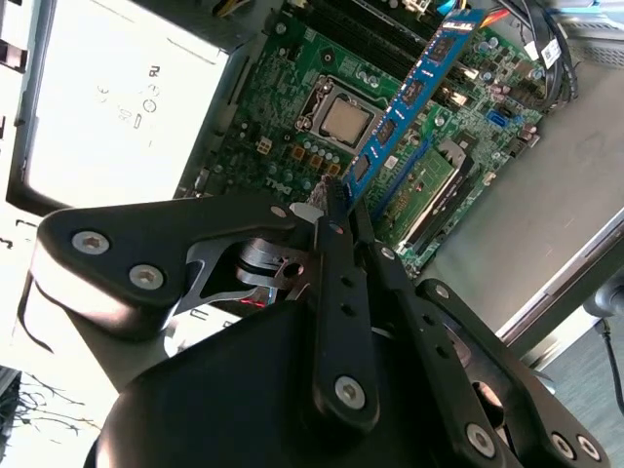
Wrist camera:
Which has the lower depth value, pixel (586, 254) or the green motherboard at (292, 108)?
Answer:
pixel (586, 254)
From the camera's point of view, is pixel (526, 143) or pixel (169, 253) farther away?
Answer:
pixel (526, 143)
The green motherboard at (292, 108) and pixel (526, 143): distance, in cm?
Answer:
21.1 cm
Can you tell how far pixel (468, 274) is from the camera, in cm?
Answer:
35.6 cm
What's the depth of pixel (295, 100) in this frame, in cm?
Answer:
33.1 cm
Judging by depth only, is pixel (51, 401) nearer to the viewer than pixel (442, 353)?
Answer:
no
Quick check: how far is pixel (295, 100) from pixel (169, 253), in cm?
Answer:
27.4 cm
